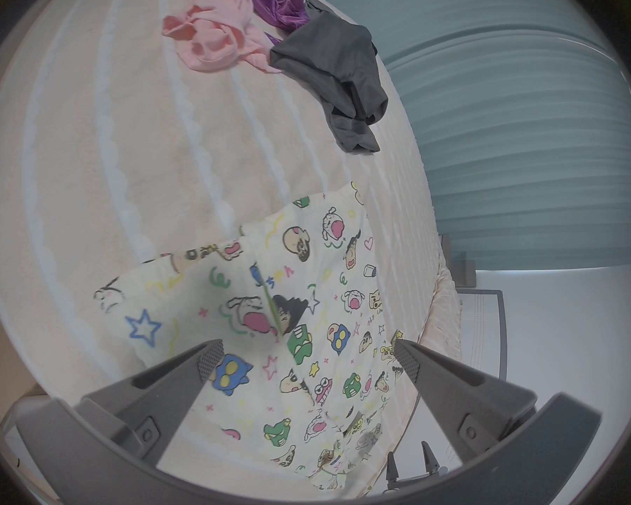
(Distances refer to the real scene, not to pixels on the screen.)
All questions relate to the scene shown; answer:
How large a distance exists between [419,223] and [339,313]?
23.97 inches

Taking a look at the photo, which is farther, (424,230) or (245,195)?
(424,230)

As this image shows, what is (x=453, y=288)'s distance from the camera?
92.4 centimetres

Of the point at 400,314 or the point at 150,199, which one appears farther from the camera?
the point at 400,314

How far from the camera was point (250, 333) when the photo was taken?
0.506 ft

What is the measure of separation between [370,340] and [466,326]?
1.051 metres

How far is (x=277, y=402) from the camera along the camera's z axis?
0.169 m

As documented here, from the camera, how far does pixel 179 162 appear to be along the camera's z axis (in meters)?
0.125

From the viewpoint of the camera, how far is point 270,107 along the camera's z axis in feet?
0.639

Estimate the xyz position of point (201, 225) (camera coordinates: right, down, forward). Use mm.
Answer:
(-99, -24, 141)

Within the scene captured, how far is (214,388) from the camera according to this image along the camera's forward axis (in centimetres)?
12.7

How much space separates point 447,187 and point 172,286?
1609mm

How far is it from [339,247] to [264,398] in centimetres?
20.5

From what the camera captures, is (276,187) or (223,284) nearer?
(223,284)

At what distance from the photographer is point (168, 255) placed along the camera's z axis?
114mm

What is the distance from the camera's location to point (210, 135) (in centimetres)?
14.3

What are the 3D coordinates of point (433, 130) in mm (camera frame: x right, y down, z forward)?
(831, -854, 1000)

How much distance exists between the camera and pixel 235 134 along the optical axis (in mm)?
163

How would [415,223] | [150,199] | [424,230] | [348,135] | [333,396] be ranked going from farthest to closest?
1. [424,230]
2. [415,223]
3. [348,135]
4. [333,396]
5. [150,199]

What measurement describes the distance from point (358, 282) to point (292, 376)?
0.602ft

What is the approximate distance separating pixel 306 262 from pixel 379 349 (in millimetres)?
306

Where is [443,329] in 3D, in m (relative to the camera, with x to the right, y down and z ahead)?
(0.576, 0.340, 0.679)

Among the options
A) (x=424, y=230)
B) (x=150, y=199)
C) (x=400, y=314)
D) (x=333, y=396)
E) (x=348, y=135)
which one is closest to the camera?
(x=150, y=199)
